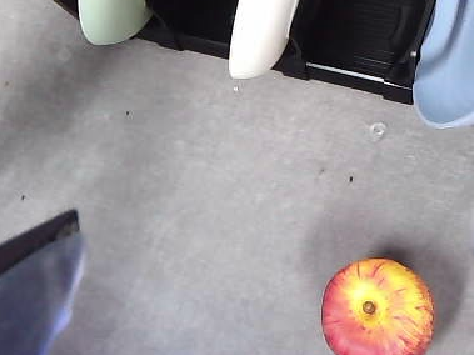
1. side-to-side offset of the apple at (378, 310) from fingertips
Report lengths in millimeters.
Right 14 millimetres
